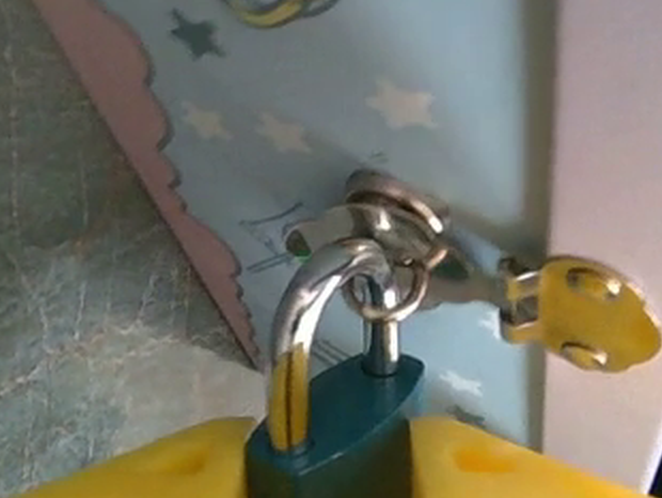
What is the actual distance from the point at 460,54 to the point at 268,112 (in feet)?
0.09

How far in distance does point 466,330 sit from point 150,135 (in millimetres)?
46

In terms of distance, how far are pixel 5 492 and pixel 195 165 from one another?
51 millimetres

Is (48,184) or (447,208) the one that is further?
(48,184)

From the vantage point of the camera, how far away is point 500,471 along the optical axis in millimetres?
81

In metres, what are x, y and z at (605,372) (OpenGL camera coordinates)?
(0.028, -0.013, -0.089)

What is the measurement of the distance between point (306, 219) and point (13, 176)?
0.114 feet

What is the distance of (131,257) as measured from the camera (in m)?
0.12

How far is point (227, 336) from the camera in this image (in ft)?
0.52

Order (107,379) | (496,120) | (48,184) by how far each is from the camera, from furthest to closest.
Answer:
(107,379) → (48,184) → (496,120)

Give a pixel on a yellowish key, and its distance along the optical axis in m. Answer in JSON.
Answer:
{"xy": [586, 315], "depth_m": 0.082}

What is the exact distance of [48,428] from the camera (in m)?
0.12

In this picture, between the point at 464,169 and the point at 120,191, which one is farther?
the point at 120,191

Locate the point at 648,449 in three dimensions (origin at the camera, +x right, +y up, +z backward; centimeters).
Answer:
(3.9, -2.5, -10.8)

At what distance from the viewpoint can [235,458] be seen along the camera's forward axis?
0.273 feet

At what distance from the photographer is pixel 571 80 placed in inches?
2.41

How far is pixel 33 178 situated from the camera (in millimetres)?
100

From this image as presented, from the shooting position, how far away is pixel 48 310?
0.363 feet
